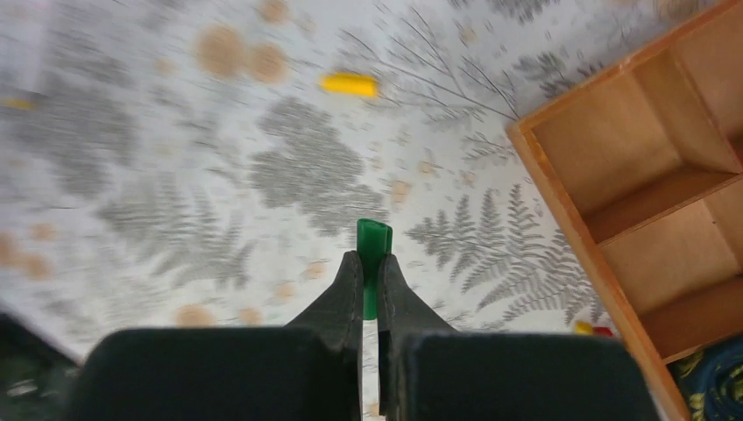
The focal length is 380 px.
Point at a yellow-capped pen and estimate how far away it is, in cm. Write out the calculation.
Location: (349, 83)
Edges: (320, 80), (377, 87)
Apparent span = √((377 - 320)² + (87 - 80)²) = 57 px
Physical span ≈ 4.3 cm
Depth = focal length · physical span / apparent span = 380 · 4.3 / 57 = 28.7 cm
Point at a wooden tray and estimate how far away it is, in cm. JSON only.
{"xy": [630, 145], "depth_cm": 25.6}
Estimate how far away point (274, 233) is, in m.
0.32
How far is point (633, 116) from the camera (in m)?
0.25
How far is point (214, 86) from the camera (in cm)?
30.4
